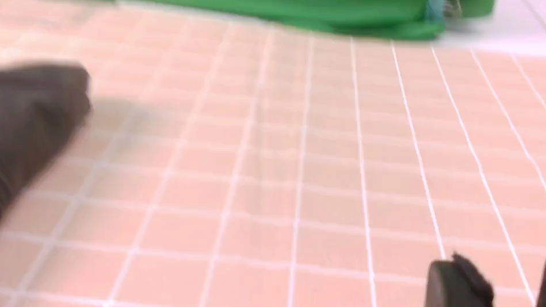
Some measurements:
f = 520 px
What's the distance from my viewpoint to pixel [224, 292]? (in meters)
From the lens, pixel [224, 292] is about 0.292 meters away.

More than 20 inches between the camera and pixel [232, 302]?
no

